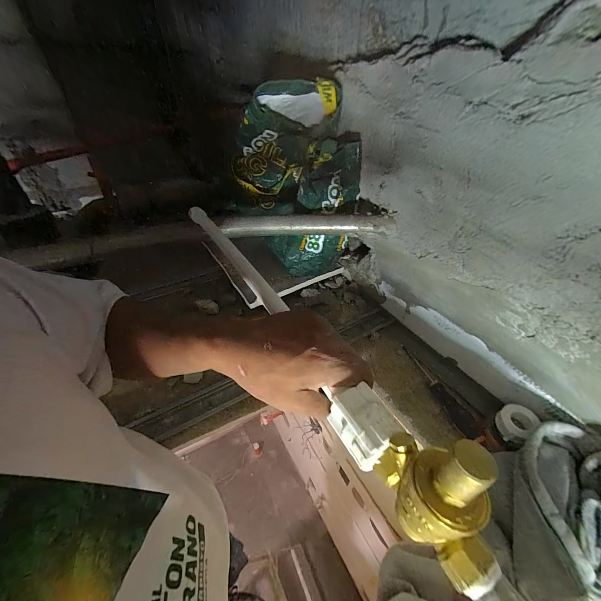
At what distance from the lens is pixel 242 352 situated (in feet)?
0.678

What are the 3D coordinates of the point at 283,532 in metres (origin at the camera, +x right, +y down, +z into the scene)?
(-0.130, 1.775, 2.003)

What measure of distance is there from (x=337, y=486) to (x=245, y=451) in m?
0.914

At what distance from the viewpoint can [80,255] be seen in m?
0.467

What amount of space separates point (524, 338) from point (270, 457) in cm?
249.8

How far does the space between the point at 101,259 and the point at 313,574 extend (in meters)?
2.408

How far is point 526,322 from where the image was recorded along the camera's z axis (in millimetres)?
364

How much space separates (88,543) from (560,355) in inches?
20.31

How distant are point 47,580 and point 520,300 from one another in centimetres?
51.6

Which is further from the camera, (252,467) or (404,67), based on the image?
(252,467)

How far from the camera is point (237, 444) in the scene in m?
2.496

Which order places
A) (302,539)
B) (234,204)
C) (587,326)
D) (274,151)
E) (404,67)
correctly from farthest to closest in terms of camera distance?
(302,539) > (234,204) > (274,151) > (404,67) > (587,326)

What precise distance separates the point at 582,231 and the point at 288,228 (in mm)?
419

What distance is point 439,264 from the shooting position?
0.455 m

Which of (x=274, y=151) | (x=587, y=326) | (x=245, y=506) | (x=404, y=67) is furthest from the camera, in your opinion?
(x=245, y=506)

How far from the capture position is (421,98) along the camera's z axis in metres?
0.390

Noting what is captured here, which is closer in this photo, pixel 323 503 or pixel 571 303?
pixel 571 303

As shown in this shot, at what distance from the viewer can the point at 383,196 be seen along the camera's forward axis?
0.509m

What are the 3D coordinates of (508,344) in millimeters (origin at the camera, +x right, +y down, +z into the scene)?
(312, 66, 393)

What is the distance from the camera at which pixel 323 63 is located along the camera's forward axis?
57.7 centimetres

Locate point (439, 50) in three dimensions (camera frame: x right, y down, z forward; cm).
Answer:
(18.8, -33.8, 35.5)

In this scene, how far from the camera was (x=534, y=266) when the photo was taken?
33.5 centimetres

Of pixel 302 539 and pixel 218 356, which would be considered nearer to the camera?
pixel 218 356
